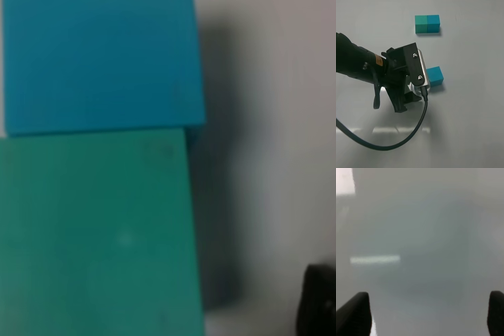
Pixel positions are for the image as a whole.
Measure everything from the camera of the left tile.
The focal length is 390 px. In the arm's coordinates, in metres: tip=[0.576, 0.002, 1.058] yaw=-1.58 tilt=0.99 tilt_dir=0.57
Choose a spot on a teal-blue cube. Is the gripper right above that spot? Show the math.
Teal-blue cube: at (101, 57)
Where the gripper would land: (140, 301)
Offset right in the picture ≈ 0.019 m (measured in the arm's xy plane; from this camera angle, the point appears left of the landing spot)
Offset up in the picture ≈ 0.044 m
Picture right, in the arm's axes = (cos(yaw), sin(yaw)) = (cos(-1.58), sin(-1.58)) = (-0.009, -1.000)
Picture up, in the arm's axes = (-sin(yaw), cos(yaw)) = (1.000, -0.009)
Move = offset right × picture right + offset up × picture up = 0.019 × (-0.009, -1.000) + 0.044 × (1.000, -0.009) = (0.044, -0.019) m
New position = tip + move = (0.576, 0.002) + (0.044, -0.019) = (0.620, -0.017) m
Length of the move = √(0.044² + (-0.019)²) = 0.048 m
Lined up (within 0.02 m)? 0.048 ≥ 0.02, so no
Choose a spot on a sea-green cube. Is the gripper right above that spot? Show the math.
Sea-green cube: at (93, 241)
Where the gripper would land: (140, 301)
Offset right in the picture ≈ 0.012 m (measured in the arm's xy plane; from this camera angle, the point appears left of the landing spot)
Offset up in the picture ≈ 0.008 m
Picture right, in the arm's axes = (cos(yaw), sin(yaw)) = (cos(-1.58), sin(-1.58)) = (-0.009, -1.000)
Picture up, in the arm's axes = (-sin(yaw), cos(yaw)) = (1.000, -0.009)
Move = offset right × picture right + offset up × picture up = 0.012 × (-0.009, -1.000) + 0.008 × (1.000, -0.009) = (0.008, -0.012) m
New position = tip + move = (0.576, 0.002) + (0.008, -0.012) = (0.584, -0.010) m
Length of the move = √(0.008² + (-0.012)²) = 0.014 m
Lined up (within 0.02 m)? 0.014 < 0.02, so yes
